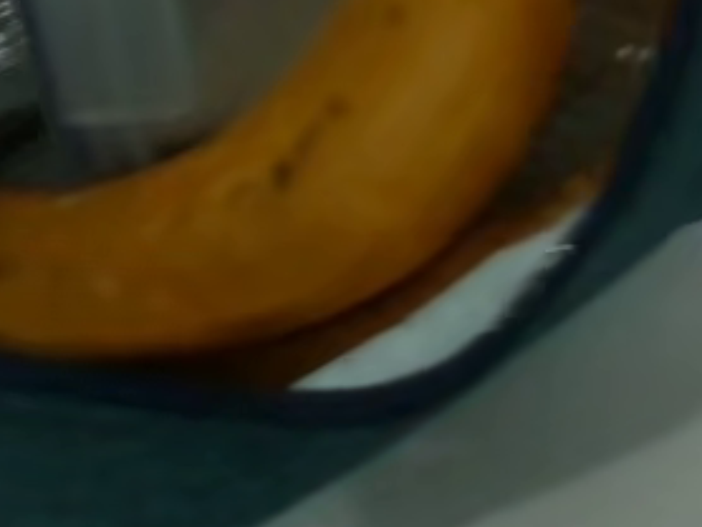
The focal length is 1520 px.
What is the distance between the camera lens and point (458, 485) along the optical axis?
0.28m

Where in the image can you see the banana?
(296, 170)

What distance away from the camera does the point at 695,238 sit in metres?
0.29

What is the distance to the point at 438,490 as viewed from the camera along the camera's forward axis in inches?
11.12

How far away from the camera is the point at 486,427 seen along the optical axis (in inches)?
11.24

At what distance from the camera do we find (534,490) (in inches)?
10.95
